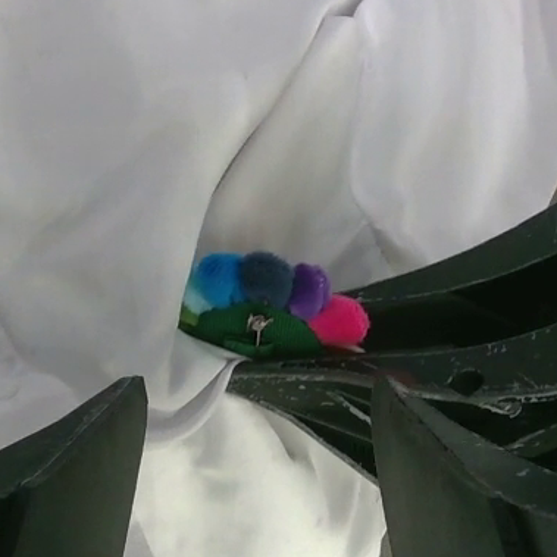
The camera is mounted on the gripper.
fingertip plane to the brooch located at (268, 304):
3.6 centimetres
